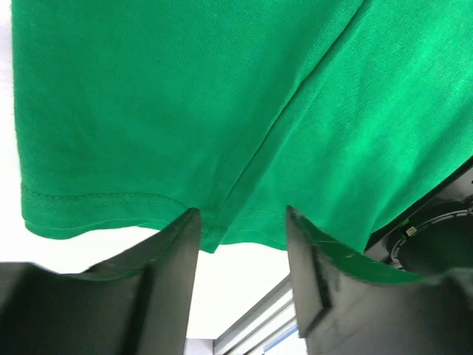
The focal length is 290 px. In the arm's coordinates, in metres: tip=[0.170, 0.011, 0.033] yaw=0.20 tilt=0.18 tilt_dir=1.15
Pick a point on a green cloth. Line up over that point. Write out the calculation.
Green cloth: pixel (235, 110)
Going straight down, the gripper lands at: (239, 192)
Error right in the image ≈ -0.001 m
Error up in the image ≈ 0.047 m
Image right, in the arm's axes = (cos(yaw), sin(yaw)) = (cos(0.20), sin(0.20)) = (0.980, 0.199)
Image up, in the arm's axes = (-sin(yaw), cos(yaw)) = (-0.199, 0.980)
Move = error right × image right + error up × image up = -0.001 × (0.980, 0.199) + 0.047 × (-0.199, 0.980) = (-0.010, 0.046) m
Target = tip + move = (0.170, 0.011) + (-0.010, 0.046) = (0.160, 0.057) m
Length of the move = √((-0.010)² + 0.046²) = 0.047 m
Lined up to begin with (within 0.02 m)? 0.047 ≥ 0.02, so no
